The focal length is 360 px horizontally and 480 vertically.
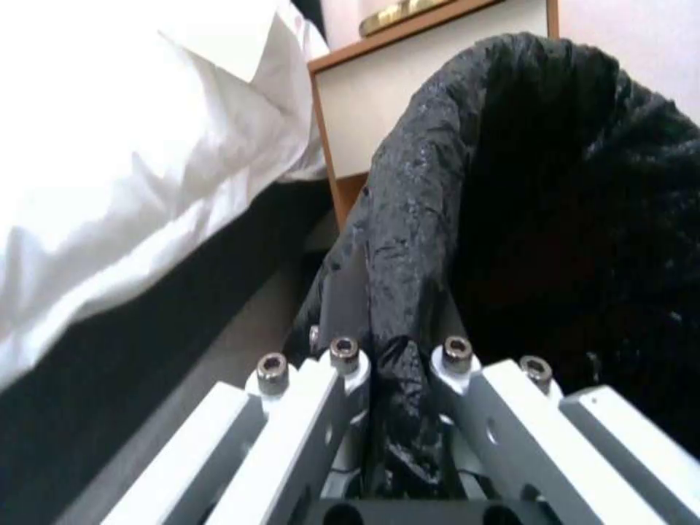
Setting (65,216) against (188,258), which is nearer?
(65,216)

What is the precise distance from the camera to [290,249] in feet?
2.261

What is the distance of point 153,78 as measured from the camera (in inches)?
14.50

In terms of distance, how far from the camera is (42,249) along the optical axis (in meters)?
0.269

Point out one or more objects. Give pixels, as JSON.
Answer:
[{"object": "black liner", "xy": [409, 240]}]

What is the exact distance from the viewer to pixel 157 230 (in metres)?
0.365

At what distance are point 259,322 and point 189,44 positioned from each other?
404mm

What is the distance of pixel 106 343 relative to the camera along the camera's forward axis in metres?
0.353

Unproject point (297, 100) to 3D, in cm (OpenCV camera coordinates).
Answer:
(-8.1, -18.1, 52.4)

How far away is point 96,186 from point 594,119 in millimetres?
367

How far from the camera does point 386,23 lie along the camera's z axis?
1.918ft

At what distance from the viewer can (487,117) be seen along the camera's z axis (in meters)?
0.149

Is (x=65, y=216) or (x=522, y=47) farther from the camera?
(x=65, y=216)

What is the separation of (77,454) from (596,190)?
1.476 ft

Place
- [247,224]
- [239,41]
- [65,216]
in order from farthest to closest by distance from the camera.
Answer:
[247,224] → [239,41] → [65,216]

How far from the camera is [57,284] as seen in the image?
279 mm

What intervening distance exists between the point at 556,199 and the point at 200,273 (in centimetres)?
41.6

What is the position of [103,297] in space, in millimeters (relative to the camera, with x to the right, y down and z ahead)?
(-221, 22, 314)
